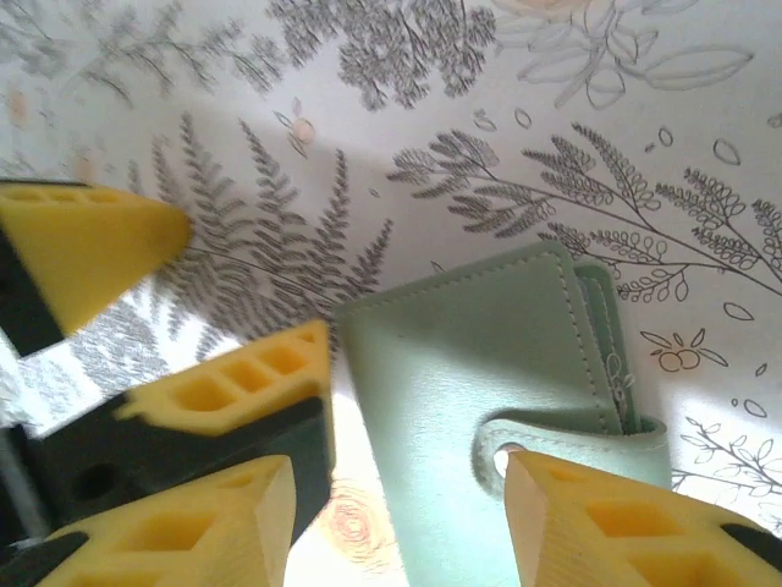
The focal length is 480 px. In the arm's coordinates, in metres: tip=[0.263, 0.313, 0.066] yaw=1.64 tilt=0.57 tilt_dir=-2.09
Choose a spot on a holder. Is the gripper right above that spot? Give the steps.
Holder: pixel (471, 391)
Spot straight below the gripper: (463, 412)
Error right in the image ~ 0.002 m
Error up in the image ~ 0.006 m
Image right, in the arm's axes = (cos(yaw), sin(yaw)) = (cos(1.64), sin(1.64)) = (-0.069, 0.998)
Image up, in the arm's axes = (-sin(yaw), cos(yaw)) = (-0.998, -0.069)
Move = error right * image right + error up * image up = 0.002 * (-0.069, 0.998) + 0.006 * (-0.998, -0.069) = (-0.006, 0.002) m
Goal = tip + move = (0.263, 0.313) + (-0.006, 0.002) = (0.257, 0.315) m
Length of the move = sqrt((-0.006)**2 + 0.002**2) = 0.006 m
Lined up (within 0.02 m)? 0.006 < 0.02, so yes
